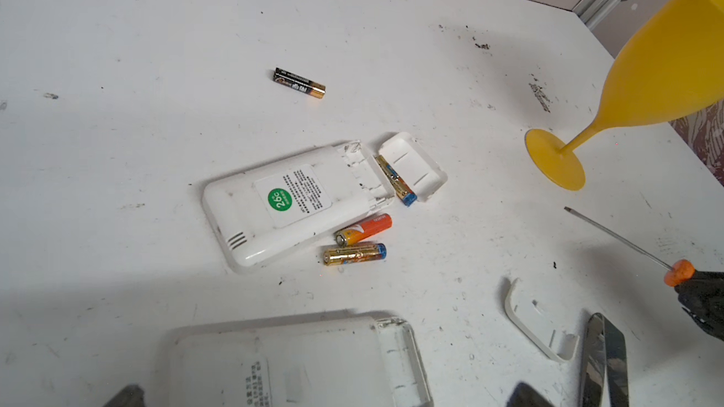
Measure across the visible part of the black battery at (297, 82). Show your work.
Actual size ≈ 4.4 cm
Endpoints: (273, 73), (324, 93)
Size in pixels = √((324 − 273)² + (93 − 73)²) = 55 px
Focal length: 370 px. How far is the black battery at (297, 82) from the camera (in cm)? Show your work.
Distance = focal length × actual size / size in pixels = 370 × 4.4 / 55 = 29.6 cm
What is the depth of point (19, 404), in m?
0.15
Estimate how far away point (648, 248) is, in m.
0.37
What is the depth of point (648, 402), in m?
0.27
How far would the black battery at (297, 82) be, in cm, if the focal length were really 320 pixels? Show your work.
Distance = focal length × actual size / size in pixels = 320 × 4.4 / 55 = 25.6 cm
